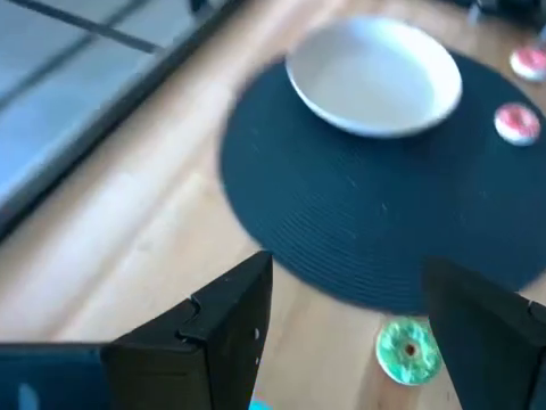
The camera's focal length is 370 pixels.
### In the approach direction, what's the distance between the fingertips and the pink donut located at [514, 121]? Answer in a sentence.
Looking down the gripper's axis, the fingertips are behind the pink donut located at [514, 121] by 328 millimeters.

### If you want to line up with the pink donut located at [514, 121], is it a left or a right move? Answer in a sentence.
Horizontally, the pink donut located at [514, 121] is offset from the gripper to the right.

